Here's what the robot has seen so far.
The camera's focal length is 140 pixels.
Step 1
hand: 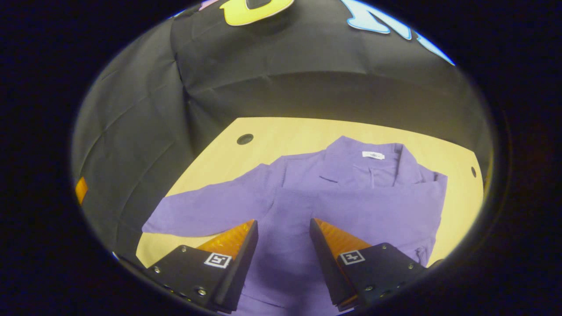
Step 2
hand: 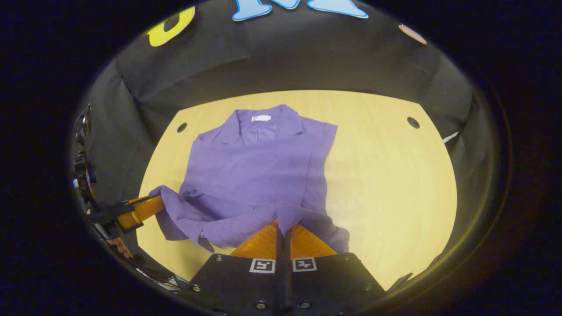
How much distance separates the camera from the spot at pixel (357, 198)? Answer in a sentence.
The camera is 23.7 cm from the spot at pixel (357, 198).
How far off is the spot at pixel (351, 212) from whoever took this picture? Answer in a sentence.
It's 22.5 cm away.
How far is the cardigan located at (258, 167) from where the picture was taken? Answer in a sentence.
I'd say 29.0 cm.
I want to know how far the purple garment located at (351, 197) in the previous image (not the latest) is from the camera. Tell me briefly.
About 21.1 cm from the camera.
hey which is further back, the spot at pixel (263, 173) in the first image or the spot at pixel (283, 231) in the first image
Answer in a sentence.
That's the spot at pixel (263, 173) in the first image.
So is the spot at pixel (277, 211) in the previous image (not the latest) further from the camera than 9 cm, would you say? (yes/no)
yes
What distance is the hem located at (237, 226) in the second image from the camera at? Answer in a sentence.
I'd say 13.9 cm.
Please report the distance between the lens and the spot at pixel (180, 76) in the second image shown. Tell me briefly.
35.0 cm.
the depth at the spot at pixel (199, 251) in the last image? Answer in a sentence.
That's 20.9 cm.
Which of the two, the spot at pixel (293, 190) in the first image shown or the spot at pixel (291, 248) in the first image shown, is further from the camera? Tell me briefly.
the spot at pixel (293, 190) in the first image shown
